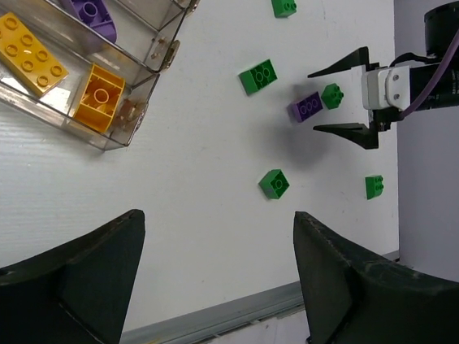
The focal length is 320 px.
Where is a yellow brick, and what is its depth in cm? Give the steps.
Position in the image: (21, 53)
Edges: (8, 67), (37, 39)
Span in pixels = sqrt((37 - 8)^2 + (67 - 39)^2) = 40 px
Actual span ≈ 3.5 cm
Depth = focal length * actual span / span in pixels = 320 * 3.5 / 40 = 28.0 cm
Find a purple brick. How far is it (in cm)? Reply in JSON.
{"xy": [88, 9], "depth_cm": 31.2}
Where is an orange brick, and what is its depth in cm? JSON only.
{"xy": [98, 96], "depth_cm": 30.2}
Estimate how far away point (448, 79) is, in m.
0.376
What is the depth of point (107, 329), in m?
0.106
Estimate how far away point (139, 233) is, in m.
0.142
